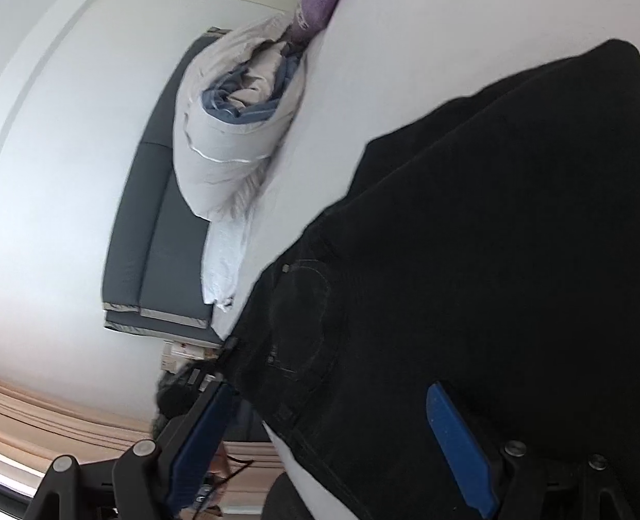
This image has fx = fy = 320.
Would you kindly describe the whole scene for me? A black garment is spread over a pale surface, with black and blue gripper jaws near the edge of the view. Beyond it are a bundled pale cloth with some blue fabric inside, a dark grey padded panel and a white wall. The view appears tilted on its side.
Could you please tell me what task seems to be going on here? The gripper seems to be handling or folding a black garment laid on a pale surface.
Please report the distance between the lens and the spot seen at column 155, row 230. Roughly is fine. 1.4 metres.
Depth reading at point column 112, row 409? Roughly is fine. 1.3 metres.
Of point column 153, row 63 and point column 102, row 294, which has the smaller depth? Point column 102, row 294.
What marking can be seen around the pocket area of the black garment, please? A line of stitching
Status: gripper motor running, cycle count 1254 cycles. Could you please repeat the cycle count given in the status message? 1254 cycles
